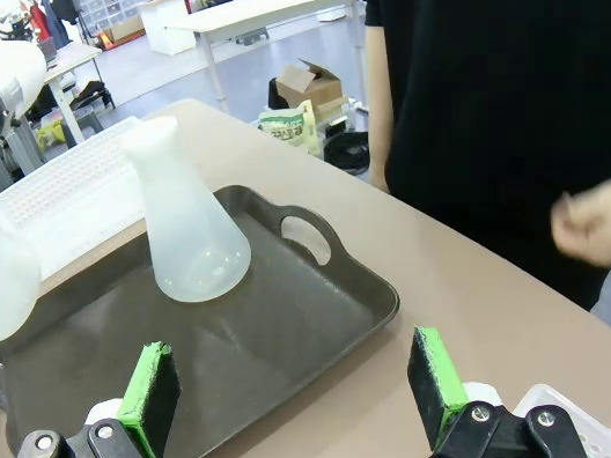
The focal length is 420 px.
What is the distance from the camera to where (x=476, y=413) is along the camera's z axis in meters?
0.090

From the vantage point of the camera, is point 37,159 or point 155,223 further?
point 37,159

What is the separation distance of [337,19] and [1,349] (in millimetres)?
5475

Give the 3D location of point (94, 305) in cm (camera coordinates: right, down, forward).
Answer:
(-23.7, 8.5, 42.5)

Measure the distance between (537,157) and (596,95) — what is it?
90 millimetres

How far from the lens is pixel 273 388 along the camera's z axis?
321mm

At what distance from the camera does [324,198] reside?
19.97 inches

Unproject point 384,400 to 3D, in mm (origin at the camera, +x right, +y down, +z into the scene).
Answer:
(62, 131, 300)

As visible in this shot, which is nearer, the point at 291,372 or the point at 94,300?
the point at 291,372

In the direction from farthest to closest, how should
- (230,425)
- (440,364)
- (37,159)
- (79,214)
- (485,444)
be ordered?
(37,159) > (79,214) > (230,425) > (440,364) > (485,444)

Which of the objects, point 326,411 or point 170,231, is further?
point 170,231

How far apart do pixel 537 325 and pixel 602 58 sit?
0.785 feet

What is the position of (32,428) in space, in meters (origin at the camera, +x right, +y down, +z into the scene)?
(-0.261, 0.190, 0.309)

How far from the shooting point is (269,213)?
18.62 inches

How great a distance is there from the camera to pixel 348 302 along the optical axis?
1.238 feet

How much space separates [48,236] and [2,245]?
0.187 metres

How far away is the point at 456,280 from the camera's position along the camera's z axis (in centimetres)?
37.7

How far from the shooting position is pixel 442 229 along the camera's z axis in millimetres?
432

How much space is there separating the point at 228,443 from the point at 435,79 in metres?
0.385

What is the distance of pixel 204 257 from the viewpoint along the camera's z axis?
381 mm

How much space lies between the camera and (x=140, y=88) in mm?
4024

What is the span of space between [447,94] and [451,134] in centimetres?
4.4

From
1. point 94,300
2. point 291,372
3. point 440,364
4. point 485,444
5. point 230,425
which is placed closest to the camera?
point 485,444
